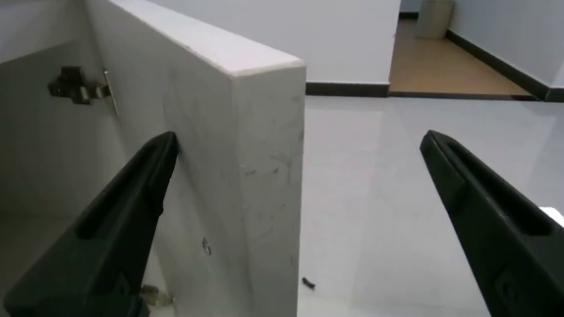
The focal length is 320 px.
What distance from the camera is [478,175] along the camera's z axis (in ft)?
0.31

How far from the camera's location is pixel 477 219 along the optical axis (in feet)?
0.29

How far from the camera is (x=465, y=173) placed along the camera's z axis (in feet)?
0.32

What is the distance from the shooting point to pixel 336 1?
4.045ft

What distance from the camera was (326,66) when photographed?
1408 mm

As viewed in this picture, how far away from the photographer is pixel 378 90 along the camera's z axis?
1486 mm

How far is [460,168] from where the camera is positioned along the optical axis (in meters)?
0.10

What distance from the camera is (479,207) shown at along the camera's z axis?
89 millimetres
